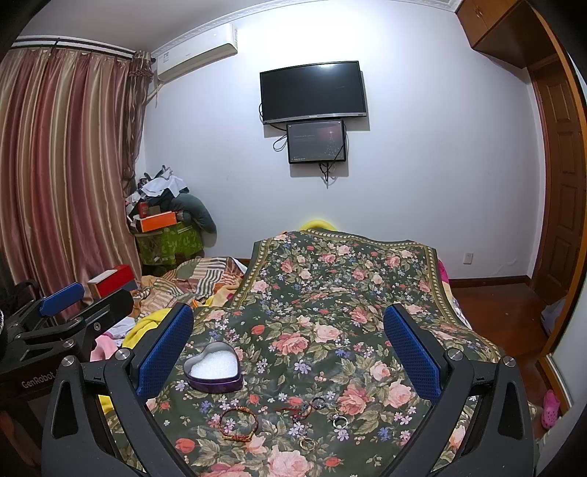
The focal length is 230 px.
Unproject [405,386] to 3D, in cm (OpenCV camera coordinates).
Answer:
(17.2, 20.8, 24.6)

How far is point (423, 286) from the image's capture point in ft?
2.30

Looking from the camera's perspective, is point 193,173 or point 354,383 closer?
point 354,383

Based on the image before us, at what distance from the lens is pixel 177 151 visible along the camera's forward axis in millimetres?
1767

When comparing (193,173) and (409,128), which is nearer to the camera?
(409,128)

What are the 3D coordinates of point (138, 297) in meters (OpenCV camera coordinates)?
(-0.658, 0.243, 0.834)

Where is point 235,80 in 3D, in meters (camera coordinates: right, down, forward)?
(-0.407, -1.314, 1.458)

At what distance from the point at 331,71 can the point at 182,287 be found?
1638 mm

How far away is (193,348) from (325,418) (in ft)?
0.92

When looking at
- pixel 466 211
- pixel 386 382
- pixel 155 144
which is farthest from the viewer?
pixel 155 144

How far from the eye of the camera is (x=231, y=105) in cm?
153.4

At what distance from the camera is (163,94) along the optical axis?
1.65m

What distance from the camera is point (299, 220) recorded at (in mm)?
1684

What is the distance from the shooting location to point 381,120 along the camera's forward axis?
4.253 ft

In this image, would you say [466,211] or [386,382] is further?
[466,211]

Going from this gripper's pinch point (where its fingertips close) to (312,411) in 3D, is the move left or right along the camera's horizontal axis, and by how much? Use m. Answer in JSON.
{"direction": "right", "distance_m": 0.038}

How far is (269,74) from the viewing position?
132.8 centimetres

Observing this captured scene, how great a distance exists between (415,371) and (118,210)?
6.759 feet

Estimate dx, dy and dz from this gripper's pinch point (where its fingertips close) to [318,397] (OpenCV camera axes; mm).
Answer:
(48, 198, 156)

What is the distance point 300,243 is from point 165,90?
82.28 inches

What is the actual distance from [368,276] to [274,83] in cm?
144.8

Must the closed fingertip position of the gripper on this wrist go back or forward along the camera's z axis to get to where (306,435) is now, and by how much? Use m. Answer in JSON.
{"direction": "forward", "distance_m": 0.093}

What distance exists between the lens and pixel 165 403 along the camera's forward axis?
0.26 meters

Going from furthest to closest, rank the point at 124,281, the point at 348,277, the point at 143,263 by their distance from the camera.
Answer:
the point at 143,263, the point at 124,281, the point at 348,277

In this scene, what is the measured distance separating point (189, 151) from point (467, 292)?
264.1 centimetres

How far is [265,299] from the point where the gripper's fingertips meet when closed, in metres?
0.56

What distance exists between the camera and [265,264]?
80.3 cm
